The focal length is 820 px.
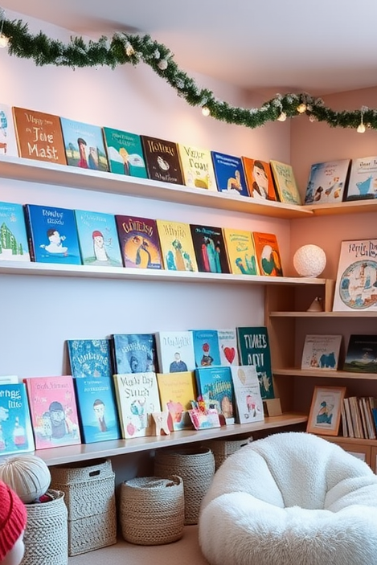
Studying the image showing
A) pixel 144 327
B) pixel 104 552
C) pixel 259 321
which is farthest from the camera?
pixel 259 321

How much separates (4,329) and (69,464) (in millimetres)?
672

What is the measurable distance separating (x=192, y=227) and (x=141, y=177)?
511 mm

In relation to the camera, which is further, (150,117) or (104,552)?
(150,117)

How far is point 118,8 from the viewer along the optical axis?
12.0 feet

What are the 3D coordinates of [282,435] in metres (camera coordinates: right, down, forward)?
(0.46, 0.74, 3.92)

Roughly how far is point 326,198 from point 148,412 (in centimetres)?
183

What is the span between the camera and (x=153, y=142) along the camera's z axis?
422cm

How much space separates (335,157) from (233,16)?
1.59 meters

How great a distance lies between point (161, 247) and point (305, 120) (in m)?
1.59

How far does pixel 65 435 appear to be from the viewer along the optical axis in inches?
143

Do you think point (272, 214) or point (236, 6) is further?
point (272, 214)

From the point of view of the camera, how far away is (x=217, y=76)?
4.70 m

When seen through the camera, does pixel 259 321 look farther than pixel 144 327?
Yes

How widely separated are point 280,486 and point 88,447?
90 cm

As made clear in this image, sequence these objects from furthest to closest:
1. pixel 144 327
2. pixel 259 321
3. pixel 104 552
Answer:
pixel 259 321 → pixel 144 327 → pixel 104 552

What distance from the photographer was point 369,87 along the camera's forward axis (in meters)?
4.96

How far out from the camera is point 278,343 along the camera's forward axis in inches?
203

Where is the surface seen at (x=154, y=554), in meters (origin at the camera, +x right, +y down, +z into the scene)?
(-0.15, 1.20, 3.52)

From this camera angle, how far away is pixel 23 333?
364 centimetres

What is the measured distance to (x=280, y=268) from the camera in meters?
5.05

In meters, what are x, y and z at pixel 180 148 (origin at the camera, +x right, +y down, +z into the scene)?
(-0.04, -0.70, 4.38)

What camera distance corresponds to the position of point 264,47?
4180 millimetres
